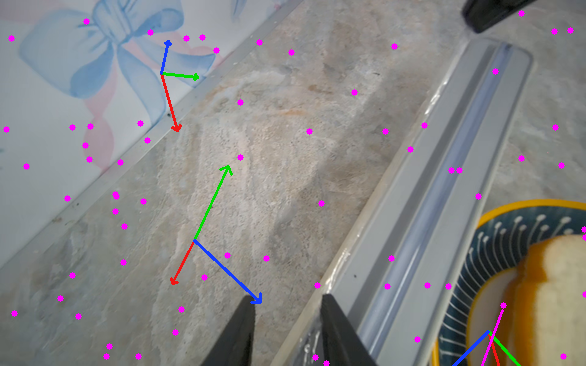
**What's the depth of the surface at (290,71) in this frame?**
Maybe 25.6 centimeters.

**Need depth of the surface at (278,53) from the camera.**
27.1 centimeters, roughly.

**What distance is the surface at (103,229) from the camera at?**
17.8 centimeters, roughly.

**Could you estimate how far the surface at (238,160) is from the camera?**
I'd say 20.4 centimeters.

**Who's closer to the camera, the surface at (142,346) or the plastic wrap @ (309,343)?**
That would be the plastic wrap @ (309,343).

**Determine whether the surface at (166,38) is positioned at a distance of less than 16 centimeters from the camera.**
No.

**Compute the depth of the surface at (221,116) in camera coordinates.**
22.8 centimeters.

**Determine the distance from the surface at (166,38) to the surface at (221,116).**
Roughly 9.5 centimeters in a straight line.

